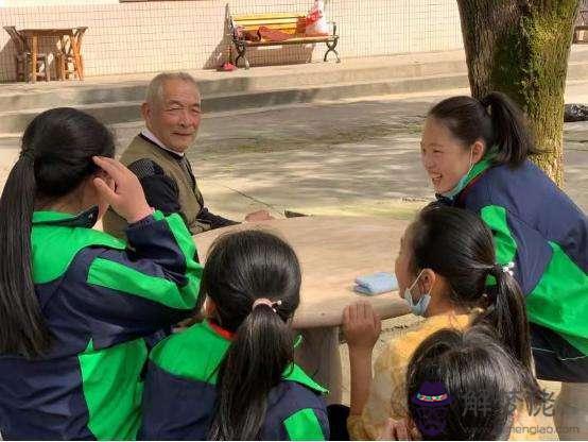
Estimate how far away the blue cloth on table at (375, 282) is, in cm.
296.5
